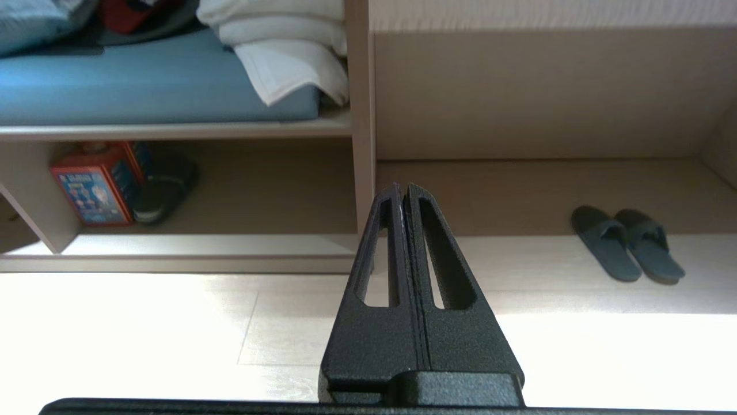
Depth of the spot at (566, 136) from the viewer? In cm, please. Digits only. 128.4
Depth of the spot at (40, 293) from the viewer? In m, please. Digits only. 0.968
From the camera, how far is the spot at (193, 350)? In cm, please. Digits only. 83.9
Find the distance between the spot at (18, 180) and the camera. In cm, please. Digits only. 86.5
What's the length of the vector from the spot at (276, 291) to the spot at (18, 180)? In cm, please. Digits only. 64.8
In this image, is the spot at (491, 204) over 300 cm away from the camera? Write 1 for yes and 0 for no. 0
